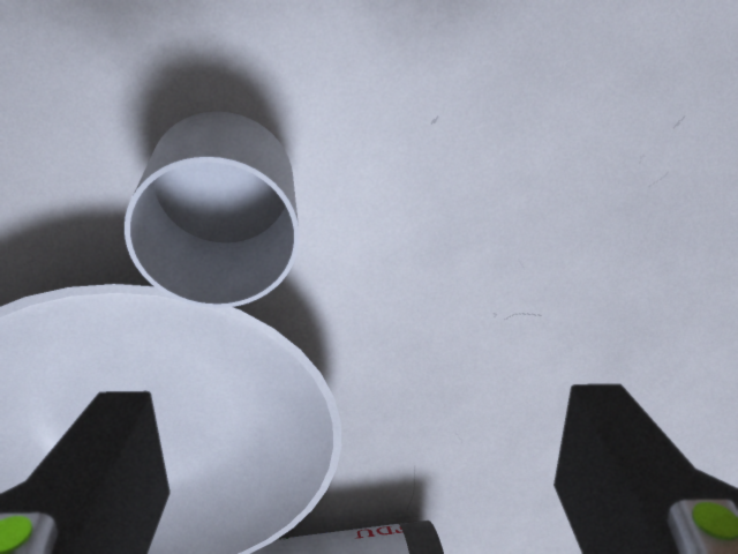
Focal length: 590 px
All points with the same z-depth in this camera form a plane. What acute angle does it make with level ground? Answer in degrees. 33 deg
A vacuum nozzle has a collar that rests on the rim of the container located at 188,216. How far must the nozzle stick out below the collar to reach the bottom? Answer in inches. 1.4 inches
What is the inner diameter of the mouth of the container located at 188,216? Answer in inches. 1.6 inches
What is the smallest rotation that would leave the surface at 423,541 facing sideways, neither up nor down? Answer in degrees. 13 deg
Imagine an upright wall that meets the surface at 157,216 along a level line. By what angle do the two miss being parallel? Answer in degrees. 0 deg
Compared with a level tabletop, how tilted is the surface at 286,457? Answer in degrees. 41 deg
